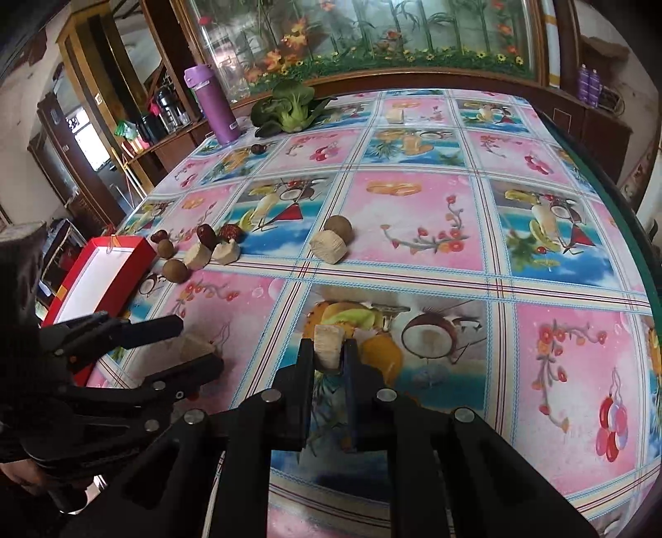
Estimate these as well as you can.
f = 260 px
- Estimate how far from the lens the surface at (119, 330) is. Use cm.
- 13.1 cm
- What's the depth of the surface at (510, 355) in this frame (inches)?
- 4.6 in
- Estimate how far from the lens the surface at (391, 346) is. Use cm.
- 14.2 cm
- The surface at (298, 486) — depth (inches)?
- 3.9 in
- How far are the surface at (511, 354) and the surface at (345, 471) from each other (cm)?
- 11.2 cm
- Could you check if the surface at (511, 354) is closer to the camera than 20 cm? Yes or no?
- yes
